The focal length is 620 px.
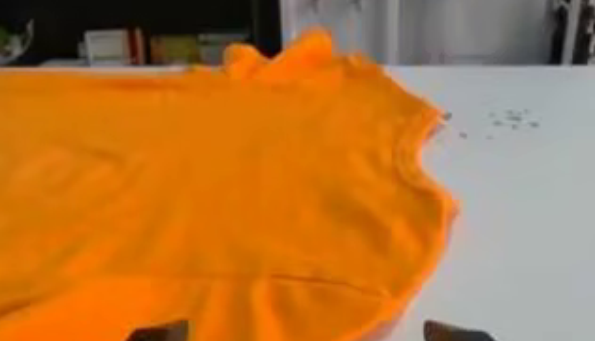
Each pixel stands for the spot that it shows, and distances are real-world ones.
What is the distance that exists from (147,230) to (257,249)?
7.6 centimetres

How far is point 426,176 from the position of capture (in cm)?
42.7

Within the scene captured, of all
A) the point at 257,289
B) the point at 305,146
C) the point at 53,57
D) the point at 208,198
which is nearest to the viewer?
the point at 257,289

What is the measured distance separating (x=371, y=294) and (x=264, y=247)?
78 millimetres

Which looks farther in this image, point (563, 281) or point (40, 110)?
point (40, 110)

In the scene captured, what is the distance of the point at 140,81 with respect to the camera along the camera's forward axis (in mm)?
642

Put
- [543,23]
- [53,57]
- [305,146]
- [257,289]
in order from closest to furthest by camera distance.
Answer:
[257,289] < [305,146] < [543,23] < [53,57]

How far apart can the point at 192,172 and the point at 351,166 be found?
0.380ft

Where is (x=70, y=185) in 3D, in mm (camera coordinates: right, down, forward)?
(-163, 11, 437)

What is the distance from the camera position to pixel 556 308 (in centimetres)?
30.2

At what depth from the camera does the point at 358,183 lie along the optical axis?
16.68 inches

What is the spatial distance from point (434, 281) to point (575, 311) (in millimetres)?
68

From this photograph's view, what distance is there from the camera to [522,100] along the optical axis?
1.840ft

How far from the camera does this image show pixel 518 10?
186.0cm

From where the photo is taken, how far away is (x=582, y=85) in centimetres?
59.1

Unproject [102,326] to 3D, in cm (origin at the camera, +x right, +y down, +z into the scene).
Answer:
(-9.3, 7.5, 28.9)

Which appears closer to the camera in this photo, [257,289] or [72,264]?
[257,289]

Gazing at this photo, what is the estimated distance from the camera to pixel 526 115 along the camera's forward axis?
0.528 meters

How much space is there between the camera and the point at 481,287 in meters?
0.320

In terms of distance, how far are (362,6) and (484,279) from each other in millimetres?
1331

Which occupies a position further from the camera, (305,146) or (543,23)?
(543,23)

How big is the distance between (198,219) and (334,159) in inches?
4.70

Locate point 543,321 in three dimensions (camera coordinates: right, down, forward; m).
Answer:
(0.117, 0.072, 0.294)
